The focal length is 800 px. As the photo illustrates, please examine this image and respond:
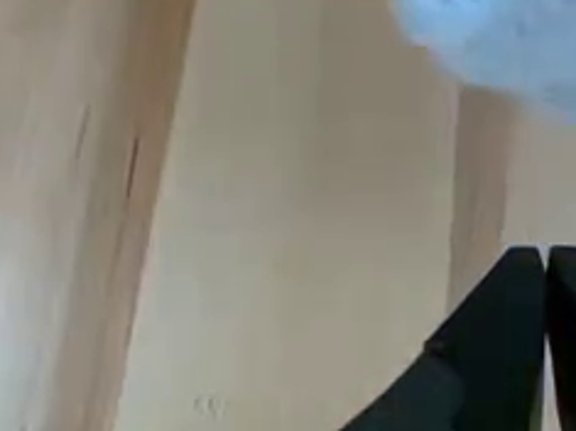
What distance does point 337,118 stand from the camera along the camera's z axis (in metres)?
0.248

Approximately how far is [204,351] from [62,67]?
11.0 cm

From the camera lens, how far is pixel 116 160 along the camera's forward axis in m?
0.267

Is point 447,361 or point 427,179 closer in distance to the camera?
point 447,361

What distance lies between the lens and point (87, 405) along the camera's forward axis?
0.815ft

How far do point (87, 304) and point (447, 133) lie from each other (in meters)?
0.118

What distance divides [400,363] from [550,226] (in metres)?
0.057

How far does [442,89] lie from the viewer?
0.787 feet

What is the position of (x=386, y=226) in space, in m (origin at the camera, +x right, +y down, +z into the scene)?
(0.029, 0.003, 0.234)

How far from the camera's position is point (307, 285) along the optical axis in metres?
0.237

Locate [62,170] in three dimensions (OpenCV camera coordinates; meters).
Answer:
(-0.069, -0.015, 0.272)

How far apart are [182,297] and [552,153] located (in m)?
0.117

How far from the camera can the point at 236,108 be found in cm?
25.9

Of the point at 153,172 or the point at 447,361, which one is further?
the point at 153,172

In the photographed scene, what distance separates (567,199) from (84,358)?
14.7 centimetres

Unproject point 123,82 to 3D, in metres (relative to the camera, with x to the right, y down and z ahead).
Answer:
(-0.052, -0.044, 0.275)

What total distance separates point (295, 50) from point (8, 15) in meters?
0.105

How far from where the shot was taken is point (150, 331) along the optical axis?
0.248m

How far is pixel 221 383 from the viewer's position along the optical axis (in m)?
0.238

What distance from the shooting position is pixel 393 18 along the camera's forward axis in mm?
252

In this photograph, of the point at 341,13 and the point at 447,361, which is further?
the point at 341,13
